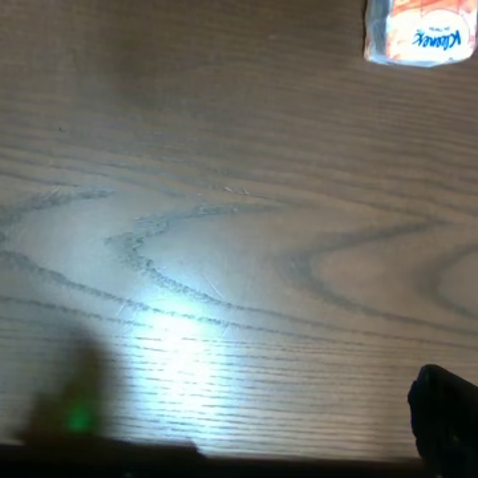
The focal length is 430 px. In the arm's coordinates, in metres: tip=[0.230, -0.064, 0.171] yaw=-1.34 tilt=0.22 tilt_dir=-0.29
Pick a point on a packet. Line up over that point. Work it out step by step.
Packet: pixel (422, 31)
Where the gripper would land: (164, 217)
Gap right in the image ≈ 0.136 m
Gap up in the image ≈ 0.107 m
Image right, in the arm's axes = (cos(yaw), sin(yaw)) = (cos(-1.34), sin(-1.34)) = (0.229, -0.973)
Image up, in the arm's axes = (-sin(yaw), cos(yaw)) = (0.973, 0.229)
Move = gap right × image right + gap up × image up = 0.136 × (0.229, -0.973) + 0.107 × (0.973, 0.229) = (0.135, -0.108) m
Goal = tip + move = (0.230, -0.064) + (0.135, -0.108) = (0.365, -0.172) m
Distance to move = √(0.135² + (-0.108)²) = 0.173 m
Lined up already (within 0.02 m)? 0.173 ≥ 0.02, so no
